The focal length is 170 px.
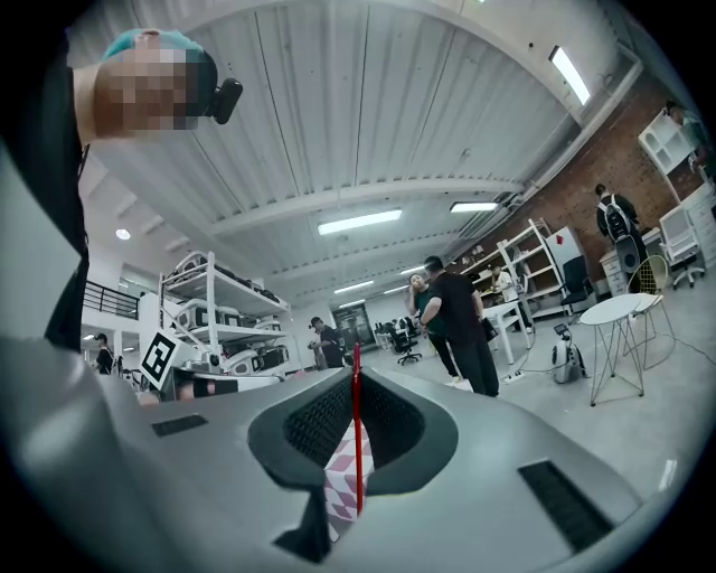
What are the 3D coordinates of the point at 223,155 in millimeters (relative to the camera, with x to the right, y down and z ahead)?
(-1250, -1221, 1089)

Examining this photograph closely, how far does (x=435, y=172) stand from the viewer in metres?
2.075

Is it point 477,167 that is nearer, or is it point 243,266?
point 477,167

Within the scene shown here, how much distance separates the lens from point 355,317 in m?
5.760

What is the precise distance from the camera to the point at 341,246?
3512 millimetres

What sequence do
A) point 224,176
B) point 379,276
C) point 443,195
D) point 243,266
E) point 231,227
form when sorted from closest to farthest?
point 224,176 → point 231,227 → point 443,195 → point 243,266 → point 379,276

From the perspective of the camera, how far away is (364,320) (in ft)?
18.810

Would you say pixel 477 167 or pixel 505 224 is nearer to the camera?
pixel 477 167

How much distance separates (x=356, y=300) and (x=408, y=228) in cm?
295.4

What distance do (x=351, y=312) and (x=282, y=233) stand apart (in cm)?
387.0

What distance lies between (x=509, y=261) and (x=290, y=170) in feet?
14.662

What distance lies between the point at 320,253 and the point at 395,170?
2.198 m

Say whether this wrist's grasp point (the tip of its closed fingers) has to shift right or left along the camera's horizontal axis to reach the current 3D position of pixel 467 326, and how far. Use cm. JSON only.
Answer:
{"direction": "right", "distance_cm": 96.7}

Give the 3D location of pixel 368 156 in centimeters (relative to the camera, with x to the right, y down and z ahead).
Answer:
(13.6, -147.2, 164.5)

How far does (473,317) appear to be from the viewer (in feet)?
4.325

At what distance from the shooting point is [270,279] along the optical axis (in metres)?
3.738

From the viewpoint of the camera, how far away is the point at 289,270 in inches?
148.71

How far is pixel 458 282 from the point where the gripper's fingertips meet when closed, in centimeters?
158.5

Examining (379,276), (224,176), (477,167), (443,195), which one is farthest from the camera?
(379,276)

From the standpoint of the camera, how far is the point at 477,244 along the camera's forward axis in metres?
4.290

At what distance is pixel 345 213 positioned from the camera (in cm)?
252.3

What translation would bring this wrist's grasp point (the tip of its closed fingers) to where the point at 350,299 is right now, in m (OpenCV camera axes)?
(-0.191, 0.415, 5.436)

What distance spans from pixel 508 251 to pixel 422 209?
2482mm

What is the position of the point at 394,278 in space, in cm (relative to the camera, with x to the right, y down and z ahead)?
(121.6, -23.1, 536.3)

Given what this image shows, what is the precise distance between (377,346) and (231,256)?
5059mm

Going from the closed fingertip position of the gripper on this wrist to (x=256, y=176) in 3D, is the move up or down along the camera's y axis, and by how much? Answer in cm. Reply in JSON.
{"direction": "up", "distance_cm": 122.2}

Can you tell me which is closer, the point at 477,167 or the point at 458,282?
the point at 458,282
